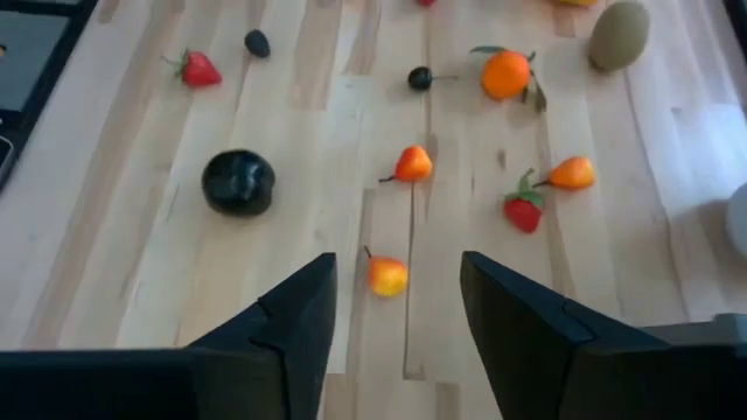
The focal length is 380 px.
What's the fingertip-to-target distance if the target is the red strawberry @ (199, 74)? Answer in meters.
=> roughly 0.349 m
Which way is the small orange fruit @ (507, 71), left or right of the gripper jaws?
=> The answer is right.
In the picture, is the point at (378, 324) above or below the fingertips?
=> The point at (378, 324) appears below the fingertips in the picture.
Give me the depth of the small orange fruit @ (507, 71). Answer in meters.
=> Roughly 0.360 m from the viewpoint.
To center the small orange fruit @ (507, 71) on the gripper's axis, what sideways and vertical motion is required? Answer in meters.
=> You'd move 0.118 m right and 0.051 m up.
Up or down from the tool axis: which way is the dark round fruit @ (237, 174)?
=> The gripper should go down.
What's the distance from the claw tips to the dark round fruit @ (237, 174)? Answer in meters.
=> Looks like 0.225 m.
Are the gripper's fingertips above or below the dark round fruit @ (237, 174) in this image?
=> The gripper's fingertips appear below the dark round fruit @ (237, 174) in the image.
